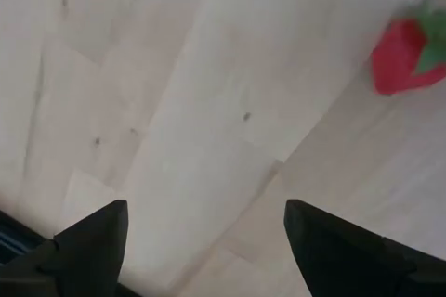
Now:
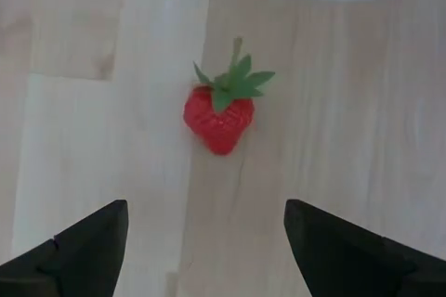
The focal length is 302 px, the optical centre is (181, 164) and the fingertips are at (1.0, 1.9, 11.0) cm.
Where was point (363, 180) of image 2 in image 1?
out of view
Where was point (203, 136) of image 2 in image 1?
[375, 76]
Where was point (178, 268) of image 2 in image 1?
[286, 160]
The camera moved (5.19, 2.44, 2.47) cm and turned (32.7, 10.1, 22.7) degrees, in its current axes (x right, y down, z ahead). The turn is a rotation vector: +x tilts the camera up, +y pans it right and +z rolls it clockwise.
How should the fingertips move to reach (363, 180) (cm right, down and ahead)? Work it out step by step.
In image 1: out of view, so can't triangulate
Depth by eye ≈ 15.7 cm
Right of the camera ≈ 9.6 cm
Down from the camera ≈ 0.9 cm
Offset = (right, down, depth) − fingertips = (9.6, 0.9, 15.7) − (1.0, 1.9, 11.0) = (8.6, -1.0, 4.7) cm
Between the fingers? no
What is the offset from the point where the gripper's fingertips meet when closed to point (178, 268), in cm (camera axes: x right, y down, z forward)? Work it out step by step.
In image 1: (286, 160)
Lens distortion: small
Corrected for the turn = (286, 160) rotated by (-32.7, -10.1, -22.7) degrees = (265, 306)
Disparity in x = 265 − 178 = 87 px
Pixels from centre = 265 − 181 = 84 px
Depth = (focal length × move right − pixels from centre × move ahead) / disparity = (302 × 5.19 − 84 × 2.47) / 87 = (1567.38 − 207.48) / 87 = 1359.9 / 87 = 15.6 cm
Right of the camera = (x − centre x) × depth / focal length = (178 − 181) × 15.6 / 302 = -0.2 cm
Down from the camera = (y − centre y) × depth / focal length = (268 − 164) × 15.6 / 302 = 5.4 cm
Offset = (right, down, depth) − fingertips = (-0.2, 5.4, 15.6) − (1.0, 1.9, 11.0) = (-1.2, 3.5, 4.6) cm
Between the fingers? no
